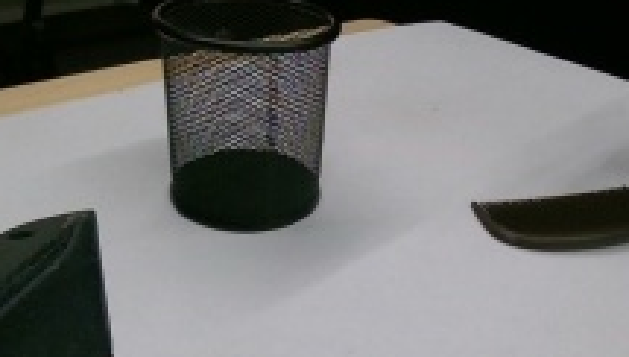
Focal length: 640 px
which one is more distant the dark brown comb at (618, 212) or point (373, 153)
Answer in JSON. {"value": "point (373, 153)"}
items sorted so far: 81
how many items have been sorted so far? 81 items have been sorted so far.
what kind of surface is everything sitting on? a white tabletop or sheet
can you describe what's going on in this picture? an empty black mesh cup stands on a white surface, with a dark brown comb partly in view on the right. a dark, angular object pokes in at the lower left, and the background is mostly black with a strip of light wood along the edge.
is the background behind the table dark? yes, it's mostly black back there.
